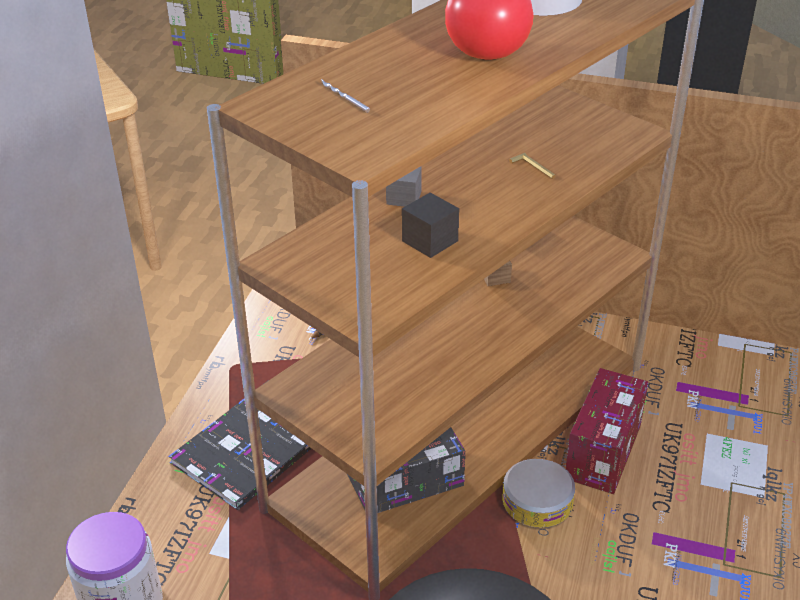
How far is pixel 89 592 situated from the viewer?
1169mm

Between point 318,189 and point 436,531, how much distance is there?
0.688m

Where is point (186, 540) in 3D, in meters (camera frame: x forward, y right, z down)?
(1.324, -0.251, 0.282)

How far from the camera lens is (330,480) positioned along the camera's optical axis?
1.371 meters

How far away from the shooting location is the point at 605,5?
1.170 meters

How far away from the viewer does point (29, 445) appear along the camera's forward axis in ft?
5.434

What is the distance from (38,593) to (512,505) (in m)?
0.849

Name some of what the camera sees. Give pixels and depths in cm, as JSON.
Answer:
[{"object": "jar", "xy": [112, 560], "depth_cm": 116.2}, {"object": "box", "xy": [606, 430], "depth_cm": 134.5}]

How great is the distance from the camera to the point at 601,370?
1426 mm

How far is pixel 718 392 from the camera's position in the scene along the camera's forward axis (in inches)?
59.47

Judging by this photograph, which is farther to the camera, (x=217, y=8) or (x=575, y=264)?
(x=217, y=8)

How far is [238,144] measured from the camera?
3219 mm

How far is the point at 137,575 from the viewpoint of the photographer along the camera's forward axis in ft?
3.854

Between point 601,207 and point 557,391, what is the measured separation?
0.327 metres

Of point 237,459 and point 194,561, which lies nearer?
point 194,561

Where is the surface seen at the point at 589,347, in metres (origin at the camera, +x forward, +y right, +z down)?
(1.556, 0.262, 0.066)

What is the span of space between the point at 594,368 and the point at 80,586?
0.721 meters

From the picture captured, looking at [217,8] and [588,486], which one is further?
[217,8]
